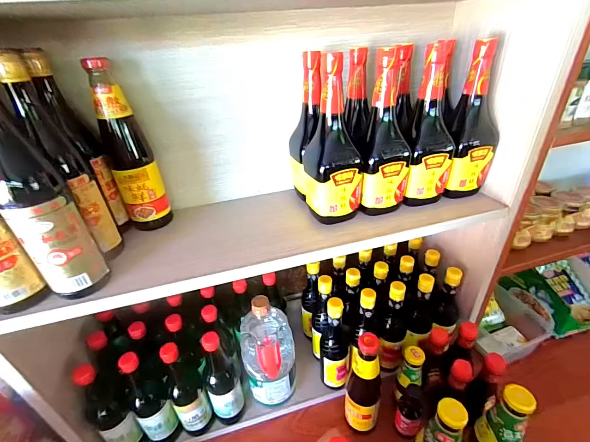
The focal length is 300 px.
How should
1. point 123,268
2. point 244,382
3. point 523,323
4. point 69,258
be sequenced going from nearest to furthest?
1. point 69,258
2. point 123,268
3. point 244,382
4. point 523,323

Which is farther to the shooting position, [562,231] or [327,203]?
[562,231]

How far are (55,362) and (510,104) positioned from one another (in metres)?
0.897

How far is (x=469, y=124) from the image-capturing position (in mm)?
521

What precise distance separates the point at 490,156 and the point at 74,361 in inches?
33.52

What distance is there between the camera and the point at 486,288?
0.640 metres

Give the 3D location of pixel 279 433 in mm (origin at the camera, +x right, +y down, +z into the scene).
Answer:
(-34, 476, 662)

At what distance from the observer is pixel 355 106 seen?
21.65 inches

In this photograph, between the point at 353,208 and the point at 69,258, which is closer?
the point at 69,258

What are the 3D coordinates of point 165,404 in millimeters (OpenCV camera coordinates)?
(-255, 363, 583)

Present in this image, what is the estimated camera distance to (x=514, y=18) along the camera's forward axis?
1.587ft

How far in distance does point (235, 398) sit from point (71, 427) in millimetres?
285

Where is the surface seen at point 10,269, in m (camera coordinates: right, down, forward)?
(-0.341, 0.058, 0.355)

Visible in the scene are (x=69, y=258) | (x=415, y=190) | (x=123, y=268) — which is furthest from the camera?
(x=415, y=190)

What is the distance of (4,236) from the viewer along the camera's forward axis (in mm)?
342

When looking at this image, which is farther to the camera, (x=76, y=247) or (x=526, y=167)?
(x=526, y=167)

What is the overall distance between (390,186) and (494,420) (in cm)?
40.9

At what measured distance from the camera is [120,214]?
510mm

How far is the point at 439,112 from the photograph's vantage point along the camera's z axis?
19.39 inches

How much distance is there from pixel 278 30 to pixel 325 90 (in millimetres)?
186

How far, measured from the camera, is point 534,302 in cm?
82.9

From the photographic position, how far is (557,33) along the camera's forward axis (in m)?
0.429

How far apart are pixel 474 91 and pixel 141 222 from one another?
2.039 feet
